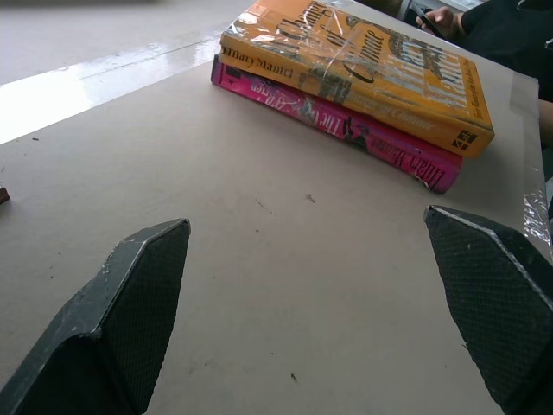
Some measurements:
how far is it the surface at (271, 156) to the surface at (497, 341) I'd say 18.6 cm.
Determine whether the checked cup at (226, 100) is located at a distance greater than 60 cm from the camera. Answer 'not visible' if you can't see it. not visible
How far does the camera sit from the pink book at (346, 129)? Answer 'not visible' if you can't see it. It's about 26.9 cm away.
